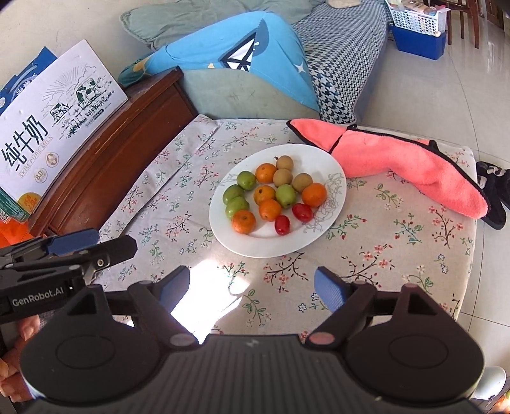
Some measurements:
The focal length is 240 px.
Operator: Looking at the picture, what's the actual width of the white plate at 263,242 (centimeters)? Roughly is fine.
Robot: Best guess: 20 centimeters.
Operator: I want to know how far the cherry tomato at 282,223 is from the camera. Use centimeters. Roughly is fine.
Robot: 29 centimeters from the camera.
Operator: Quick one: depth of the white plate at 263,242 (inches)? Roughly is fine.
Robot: Maybe 12 inches.
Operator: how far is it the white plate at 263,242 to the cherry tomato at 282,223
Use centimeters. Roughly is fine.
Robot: Roughly 3 centimeters in a straight line.
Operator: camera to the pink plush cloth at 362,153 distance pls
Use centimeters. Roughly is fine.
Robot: 29 centimeters or so.
